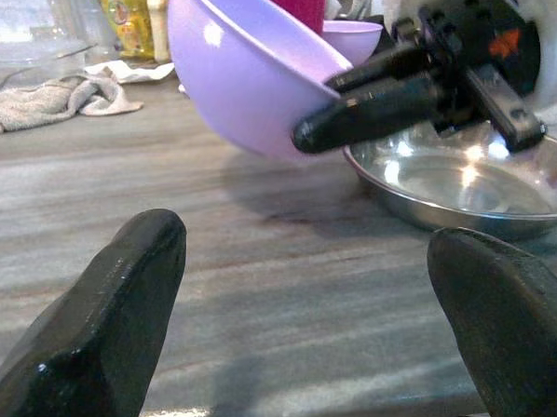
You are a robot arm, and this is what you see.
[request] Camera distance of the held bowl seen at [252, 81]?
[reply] 6.1 in.
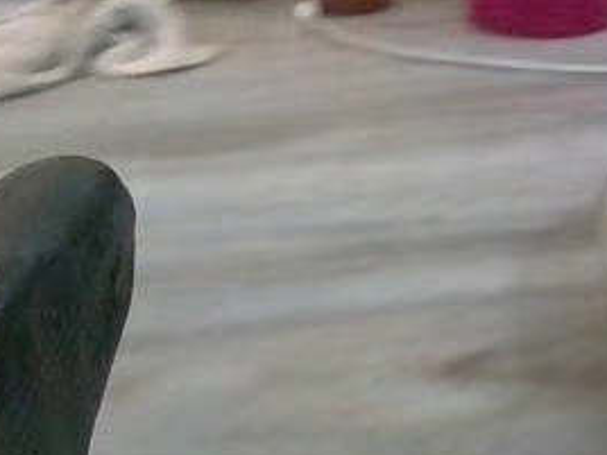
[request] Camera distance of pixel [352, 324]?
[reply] 10.3 in.
